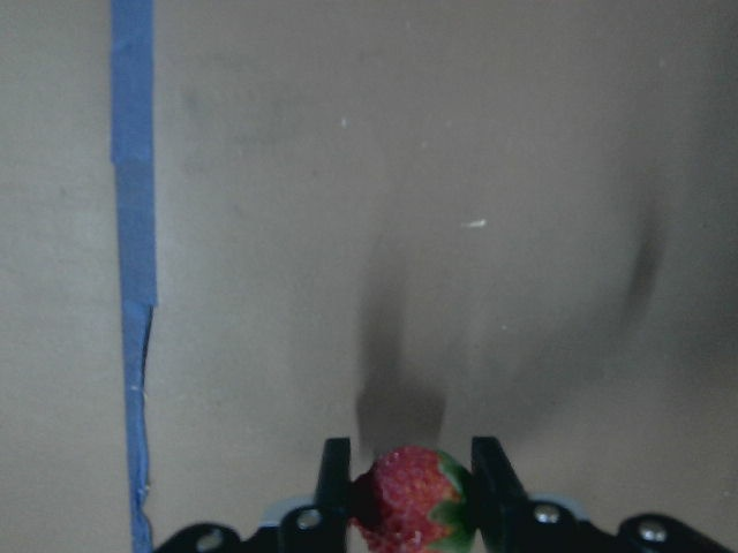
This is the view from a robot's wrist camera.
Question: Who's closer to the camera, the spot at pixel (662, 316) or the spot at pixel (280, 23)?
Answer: The spot at pixel (280, 23), I think.

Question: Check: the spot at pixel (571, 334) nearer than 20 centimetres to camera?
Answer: Yes.

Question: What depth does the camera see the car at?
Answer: The camera can't see the car from here.

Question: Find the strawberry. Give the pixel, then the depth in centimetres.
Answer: (409, 499), 13.5 centimetres

